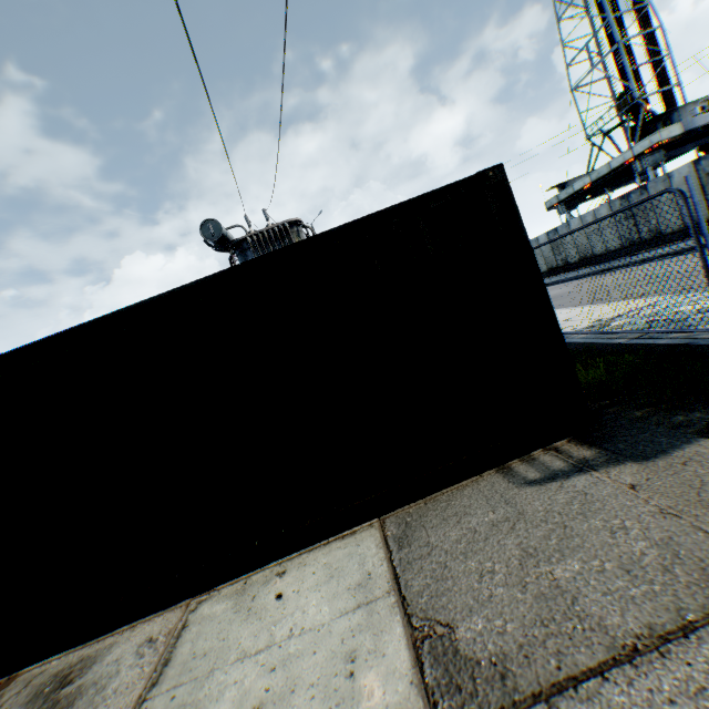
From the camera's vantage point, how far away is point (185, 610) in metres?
3.49

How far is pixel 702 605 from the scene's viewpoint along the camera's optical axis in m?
1.82

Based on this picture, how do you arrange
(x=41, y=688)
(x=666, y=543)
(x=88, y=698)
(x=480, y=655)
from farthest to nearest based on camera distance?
(x=41, y=688) > (x=88, y=698) > (x=666, y=543) > (x=480, y=655)

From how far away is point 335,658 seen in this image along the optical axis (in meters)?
2.34

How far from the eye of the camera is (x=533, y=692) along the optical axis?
5.68 feet

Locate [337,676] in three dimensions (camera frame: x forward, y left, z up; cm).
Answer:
(221, 11, -201)

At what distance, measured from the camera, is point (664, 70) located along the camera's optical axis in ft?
99.3

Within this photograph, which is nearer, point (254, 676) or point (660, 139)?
point (254, 676)

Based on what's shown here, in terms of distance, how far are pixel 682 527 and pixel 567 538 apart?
0.67 metres

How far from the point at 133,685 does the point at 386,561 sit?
220 cm

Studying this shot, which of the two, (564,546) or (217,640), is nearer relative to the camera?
(564,546)

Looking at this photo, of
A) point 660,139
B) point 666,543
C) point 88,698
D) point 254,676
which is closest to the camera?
point 666,543

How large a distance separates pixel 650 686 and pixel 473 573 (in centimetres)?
110

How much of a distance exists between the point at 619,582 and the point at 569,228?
28.1 metres

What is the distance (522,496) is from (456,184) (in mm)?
3148

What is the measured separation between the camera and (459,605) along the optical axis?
2.37m

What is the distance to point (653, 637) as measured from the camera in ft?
5.78

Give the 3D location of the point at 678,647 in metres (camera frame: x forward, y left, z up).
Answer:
(1.68, -1.54, -1.39)

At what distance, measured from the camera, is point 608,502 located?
9.00 feet

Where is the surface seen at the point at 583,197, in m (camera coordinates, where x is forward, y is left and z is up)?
(35.47, -22.89, 15.68)

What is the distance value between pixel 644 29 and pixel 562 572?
4626 centimetres

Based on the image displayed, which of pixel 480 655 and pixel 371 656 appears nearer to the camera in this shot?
pixel 480 655

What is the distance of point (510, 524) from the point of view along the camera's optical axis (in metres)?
2.92
